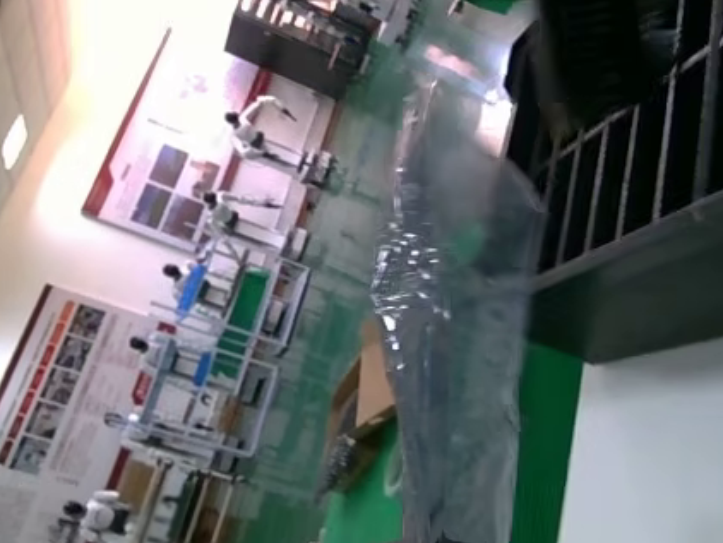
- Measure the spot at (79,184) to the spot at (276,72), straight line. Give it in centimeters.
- approx. 270.5 cm
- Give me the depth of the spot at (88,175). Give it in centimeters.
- approx. 771.3 cm
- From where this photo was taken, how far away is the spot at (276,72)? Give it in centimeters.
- approx. 851.7 cm
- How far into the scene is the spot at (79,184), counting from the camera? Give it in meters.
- approx. 7.670 m
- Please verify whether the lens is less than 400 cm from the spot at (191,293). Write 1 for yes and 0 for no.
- 0
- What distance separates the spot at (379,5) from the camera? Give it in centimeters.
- approx. 674.7 cm
